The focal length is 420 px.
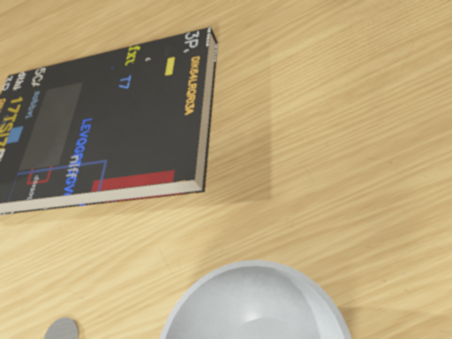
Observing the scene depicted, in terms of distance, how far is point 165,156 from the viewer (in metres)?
0.286

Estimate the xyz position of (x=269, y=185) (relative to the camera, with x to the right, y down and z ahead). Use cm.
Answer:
(2.8, 1.0, 26.9)

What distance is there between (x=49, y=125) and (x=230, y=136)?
0.508 feet

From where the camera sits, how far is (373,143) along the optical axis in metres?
0.259

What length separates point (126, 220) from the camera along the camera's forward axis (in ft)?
0.960

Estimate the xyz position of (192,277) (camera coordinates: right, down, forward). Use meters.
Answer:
(-0.020, 0.066, 0.254)

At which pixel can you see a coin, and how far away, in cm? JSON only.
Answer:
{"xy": [63, 329], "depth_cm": 26.3}

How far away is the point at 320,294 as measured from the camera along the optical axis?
192 millimetres

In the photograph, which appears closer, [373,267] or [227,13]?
[373,267]

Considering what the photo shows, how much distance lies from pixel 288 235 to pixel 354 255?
3.9 cm

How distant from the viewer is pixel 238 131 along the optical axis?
0.983ft

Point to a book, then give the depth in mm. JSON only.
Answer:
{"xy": [109, 125], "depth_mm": 319}

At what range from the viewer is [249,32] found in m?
0.348

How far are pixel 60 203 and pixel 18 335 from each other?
0.093 m

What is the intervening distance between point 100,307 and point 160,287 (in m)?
0.042

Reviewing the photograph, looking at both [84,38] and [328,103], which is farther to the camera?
[84,38]

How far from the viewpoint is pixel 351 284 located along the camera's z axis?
0.222m

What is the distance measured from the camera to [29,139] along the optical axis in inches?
13.51

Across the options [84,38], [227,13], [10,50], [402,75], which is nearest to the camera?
[402,75]
